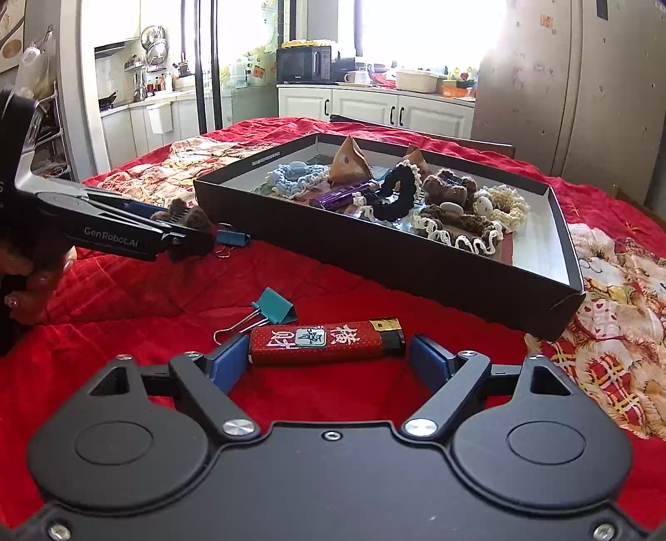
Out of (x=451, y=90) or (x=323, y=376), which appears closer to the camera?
(x=323, y=376)

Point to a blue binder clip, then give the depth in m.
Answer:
[232,236], 0.243 m

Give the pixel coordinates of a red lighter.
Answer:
(326,339)

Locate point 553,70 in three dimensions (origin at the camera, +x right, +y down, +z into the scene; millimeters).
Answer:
(898, -771, 825)

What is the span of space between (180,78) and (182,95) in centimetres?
105.4

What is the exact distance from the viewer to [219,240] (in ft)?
0.805

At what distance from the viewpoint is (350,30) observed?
184.3 centimetres

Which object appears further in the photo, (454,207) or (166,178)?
(166,178)

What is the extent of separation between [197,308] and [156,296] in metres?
0.037

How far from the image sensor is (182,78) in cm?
282.8

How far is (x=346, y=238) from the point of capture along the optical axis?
204 mm

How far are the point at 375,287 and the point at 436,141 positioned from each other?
16.83 inches

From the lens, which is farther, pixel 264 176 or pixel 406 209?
pixel 264 176

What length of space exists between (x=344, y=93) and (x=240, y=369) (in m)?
1.949

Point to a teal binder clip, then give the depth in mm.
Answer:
(275,312), 178 mm

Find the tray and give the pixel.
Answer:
[416, 267]

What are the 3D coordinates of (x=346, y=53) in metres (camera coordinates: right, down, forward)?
(0.104, -1.432, 1.781)

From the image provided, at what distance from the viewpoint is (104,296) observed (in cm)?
18.7

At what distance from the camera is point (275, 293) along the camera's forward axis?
18.6 cm

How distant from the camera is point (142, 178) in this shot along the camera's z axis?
0.393 meters

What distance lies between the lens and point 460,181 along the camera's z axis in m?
0.283
